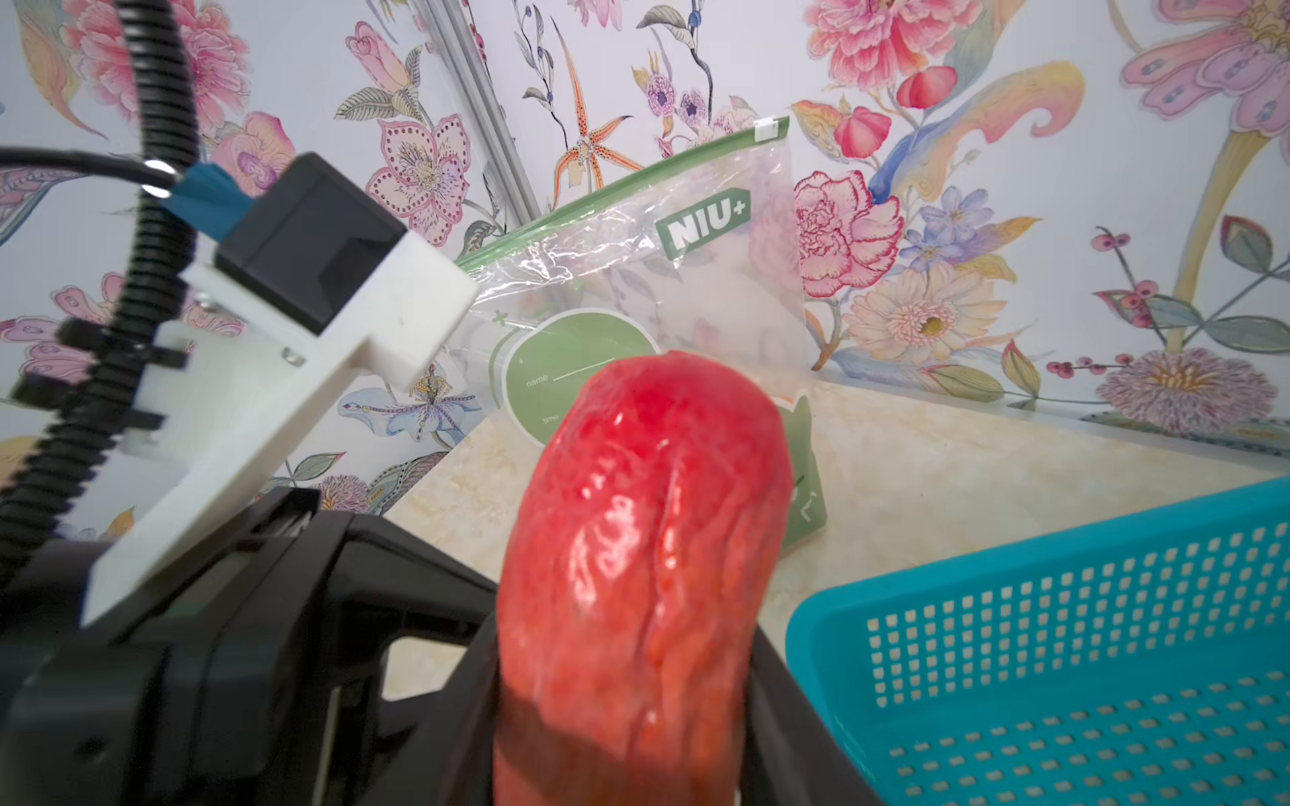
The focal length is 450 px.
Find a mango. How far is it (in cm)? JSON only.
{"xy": [642, 545], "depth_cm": 6.6}
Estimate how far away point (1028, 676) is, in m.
0.276
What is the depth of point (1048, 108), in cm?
32.1
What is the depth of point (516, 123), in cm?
62.3
